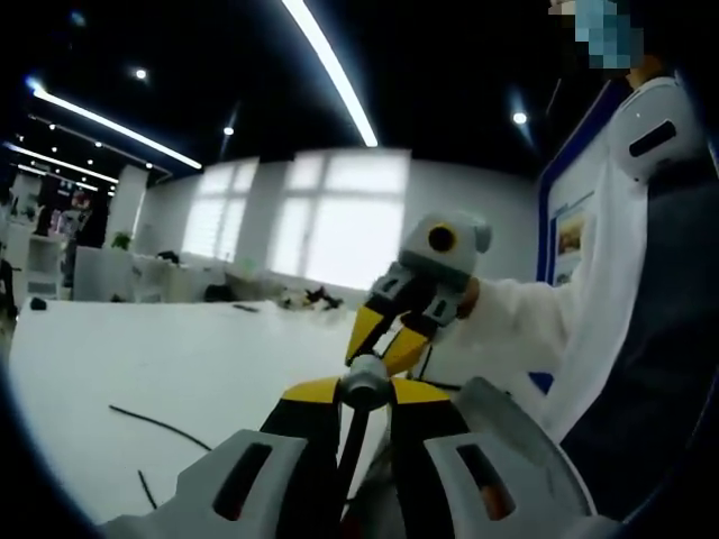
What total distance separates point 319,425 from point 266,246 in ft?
10.531

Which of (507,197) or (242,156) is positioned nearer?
(507,197)

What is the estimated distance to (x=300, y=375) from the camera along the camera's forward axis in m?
0.660

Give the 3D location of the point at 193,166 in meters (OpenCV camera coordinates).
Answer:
(-3.276, -2.024, 3.414)

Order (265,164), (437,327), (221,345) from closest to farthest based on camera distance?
(437,327)
(221,345)
(265,164)

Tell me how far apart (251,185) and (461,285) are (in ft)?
12.027

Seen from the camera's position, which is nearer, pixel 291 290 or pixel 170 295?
pixel 291 290

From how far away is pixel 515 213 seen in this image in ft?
7.660

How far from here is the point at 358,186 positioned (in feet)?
9.095

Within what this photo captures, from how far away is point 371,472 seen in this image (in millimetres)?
299

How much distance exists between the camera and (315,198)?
113.40 inches

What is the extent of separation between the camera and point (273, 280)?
2813 millimetres

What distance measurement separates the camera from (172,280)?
2.374 meters

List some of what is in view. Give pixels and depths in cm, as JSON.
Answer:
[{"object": "gland", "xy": [366, 383], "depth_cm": 9.6}]

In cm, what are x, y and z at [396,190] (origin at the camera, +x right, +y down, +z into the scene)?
(38.5, -95.3, 267.0)

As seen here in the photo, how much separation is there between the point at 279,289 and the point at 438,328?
2.548 metres

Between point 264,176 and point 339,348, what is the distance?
302.8 centimetres

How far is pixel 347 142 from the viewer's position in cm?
285.4
